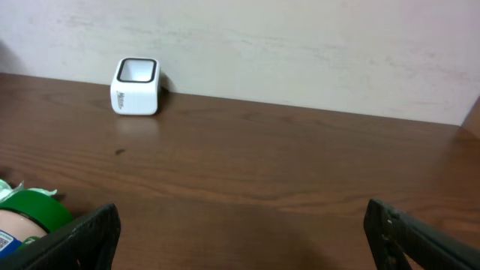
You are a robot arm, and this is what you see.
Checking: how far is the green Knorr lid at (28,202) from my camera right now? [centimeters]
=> 21.3 cm
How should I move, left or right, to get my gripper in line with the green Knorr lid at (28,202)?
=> Left
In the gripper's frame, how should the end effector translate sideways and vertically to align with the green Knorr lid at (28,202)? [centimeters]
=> Left: 18.5 cm, then down: 7.3 cm
